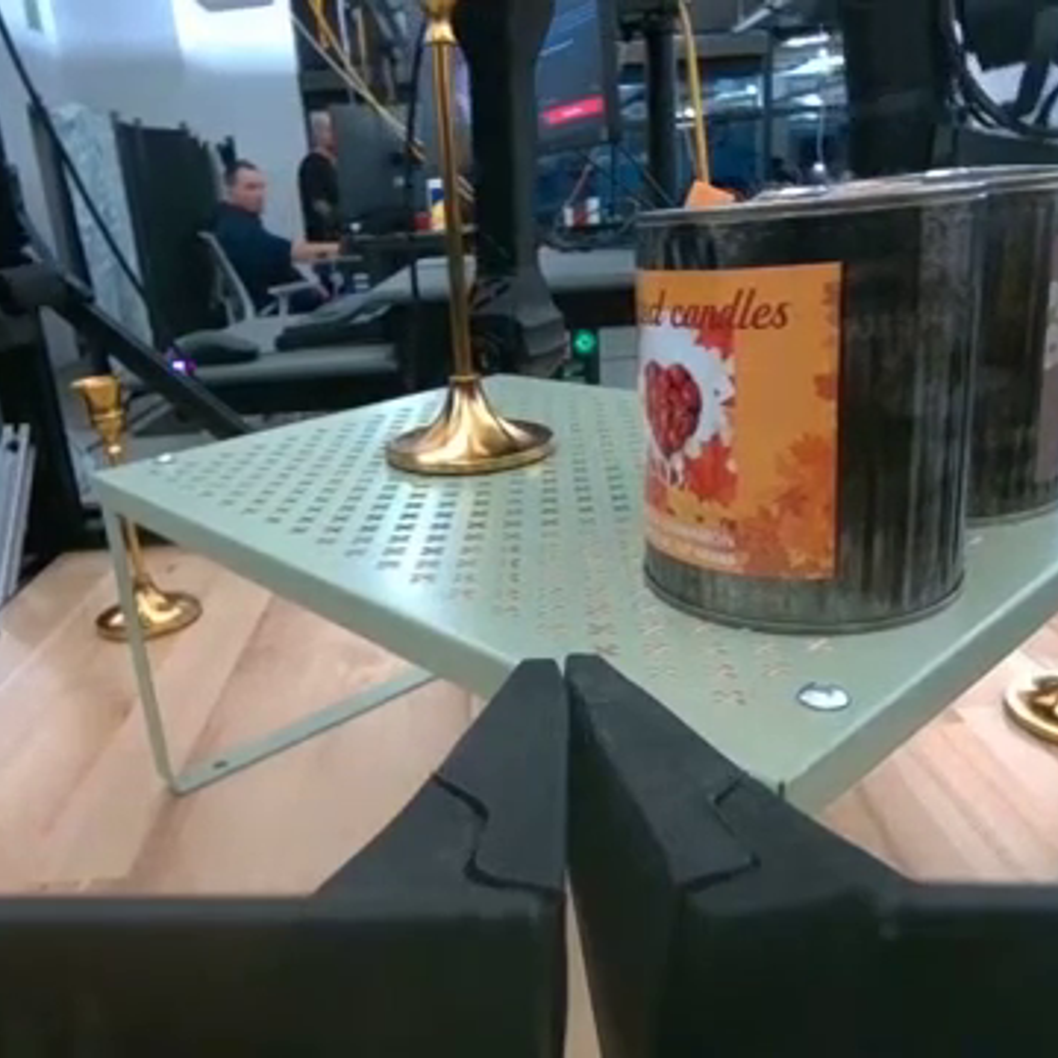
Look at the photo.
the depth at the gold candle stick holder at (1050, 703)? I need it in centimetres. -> About 43.9 cm.
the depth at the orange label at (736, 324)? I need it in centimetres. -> About 19.2 cm.
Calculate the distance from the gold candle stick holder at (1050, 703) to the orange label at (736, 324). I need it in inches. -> About 13.7 in.
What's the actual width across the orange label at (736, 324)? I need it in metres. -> About 0.041 m.
